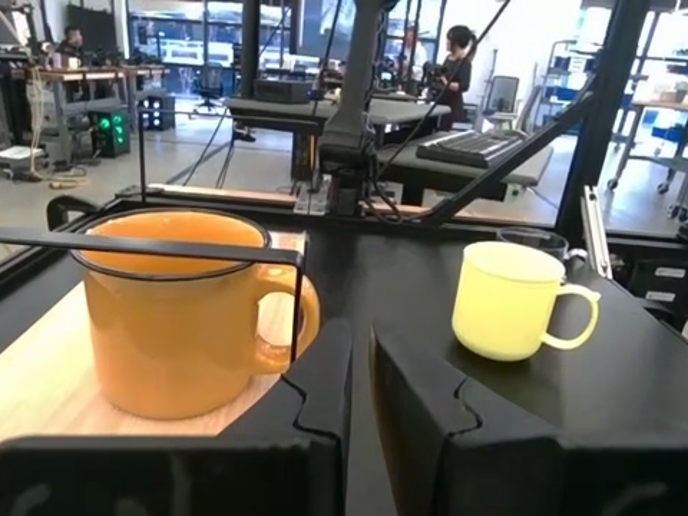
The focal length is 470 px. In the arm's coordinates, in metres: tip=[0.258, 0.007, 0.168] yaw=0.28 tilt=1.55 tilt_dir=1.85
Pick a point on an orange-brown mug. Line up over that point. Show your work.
Orange-brown mug: pixel (179, 316)
Where the gripper would land: below the image
Gap right in the image ≈ -0.079 m
Gap up in the image ≈ 0.120 m
Image right, in the arm's axes = (cos(yaw), sin(yaw)) = (cos(0.28), sin(0.28)) = (0.961, 0.276)
Image up, in the arm's axes = (-sin(yaw), cos(yaw)) = (-0.276, 0.961)
Move = gap right · image right + gap up · image up = -0.079 · (0.961, 0.276) + 0.120 · (-0.276, 0.961) = (-0.109, 0.094) m
Goal = tip + move = (0.258, 0.007) + (-0.109, 0.094) = (0.149, 0.101) m
Length of the move = √((-0.109)² + 0.094²) = 0.144 m
Lined up to begin with (within 0.02 m)? 0.144 ≥ 0.02, so no
